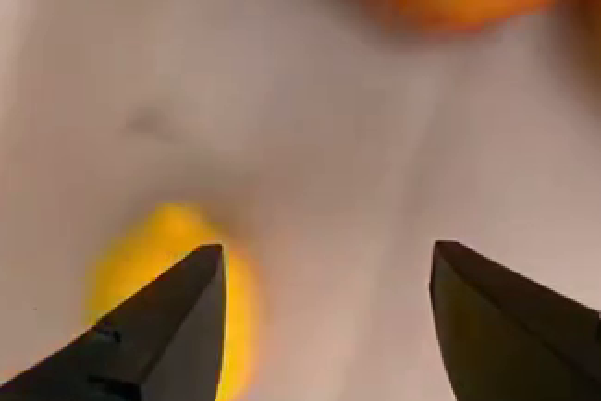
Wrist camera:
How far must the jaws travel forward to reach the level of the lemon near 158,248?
3.1 in

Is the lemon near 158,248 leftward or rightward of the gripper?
left

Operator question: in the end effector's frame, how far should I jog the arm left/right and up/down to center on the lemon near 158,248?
1.9 in left and 1.4 in down

